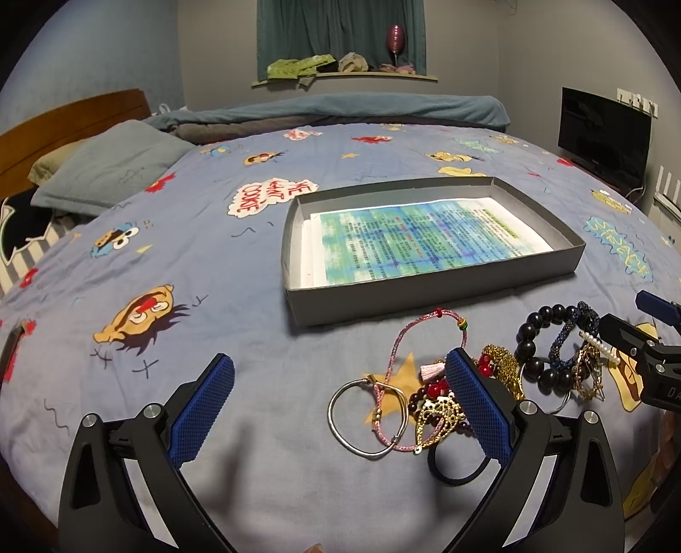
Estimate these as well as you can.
| the surface at [346, 152] observed depth | 24.0 inches |
| deeper object, the surface at [487, 432] vs the surface at [200, 108] | the surface at [200, 108] |
| the surface at [278, 198] depth (from camera) | 15.5 inches |
| the surface at [273, 172] z-depth | 20.4 inches |
| the surface at [413, 302] camera distance | 7.4 inches |
| viewer distance to the surface at [331, 457] | 4.8 inches |
